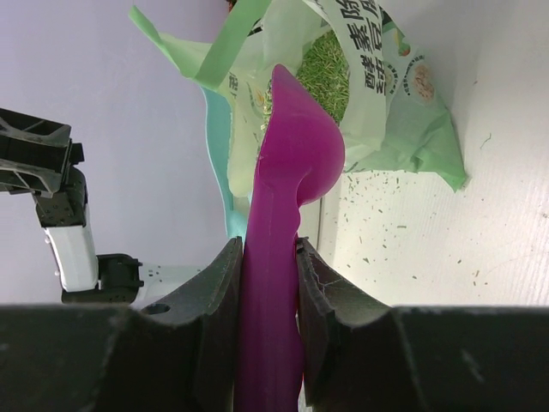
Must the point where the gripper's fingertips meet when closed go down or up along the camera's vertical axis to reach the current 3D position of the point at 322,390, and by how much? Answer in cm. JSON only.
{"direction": "down", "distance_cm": 2.5}

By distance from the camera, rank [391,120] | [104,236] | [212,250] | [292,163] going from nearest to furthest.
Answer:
[292,163]
[391,120]
[104,236]
[212,250]

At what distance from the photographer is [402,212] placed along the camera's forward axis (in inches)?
16.75

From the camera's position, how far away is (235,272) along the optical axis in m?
0.105

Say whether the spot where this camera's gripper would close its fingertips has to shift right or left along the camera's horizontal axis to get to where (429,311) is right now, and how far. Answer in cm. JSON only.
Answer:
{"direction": "right", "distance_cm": 1.8}

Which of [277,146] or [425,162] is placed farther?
[425,162]

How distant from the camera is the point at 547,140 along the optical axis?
0.267 metres

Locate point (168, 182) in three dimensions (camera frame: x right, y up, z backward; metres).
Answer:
(-0.313, 0.073, -0.990)

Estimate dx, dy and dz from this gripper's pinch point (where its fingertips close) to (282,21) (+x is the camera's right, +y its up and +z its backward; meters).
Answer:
(0.008, 0.147, -0.084)

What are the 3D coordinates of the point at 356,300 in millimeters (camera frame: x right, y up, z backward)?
(20, -22, -80)

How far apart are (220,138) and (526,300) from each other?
661 mm

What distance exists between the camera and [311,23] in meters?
0.256

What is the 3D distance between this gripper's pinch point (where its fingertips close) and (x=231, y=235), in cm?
68.5

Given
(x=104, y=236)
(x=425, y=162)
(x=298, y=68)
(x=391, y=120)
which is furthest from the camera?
(x=104, y=236)

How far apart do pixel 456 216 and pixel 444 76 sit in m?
0.148

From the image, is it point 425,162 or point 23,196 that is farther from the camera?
point 23,196

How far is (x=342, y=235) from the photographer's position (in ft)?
1.839

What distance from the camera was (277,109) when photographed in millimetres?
173

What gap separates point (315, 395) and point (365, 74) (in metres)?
0.221

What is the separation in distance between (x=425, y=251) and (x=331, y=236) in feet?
0.704

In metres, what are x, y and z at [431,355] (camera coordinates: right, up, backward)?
(0.015, -0.014, -0.032)

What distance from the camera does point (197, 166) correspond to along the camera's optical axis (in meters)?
1.007

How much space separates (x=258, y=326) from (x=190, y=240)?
99.9 centimetres

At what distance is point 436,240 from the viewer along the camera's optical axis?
38.0cm

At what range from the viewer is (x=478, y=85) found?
1.038ft

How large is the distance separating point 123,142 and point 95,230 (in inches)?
10.44

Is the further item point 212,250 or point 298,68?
point 212,250
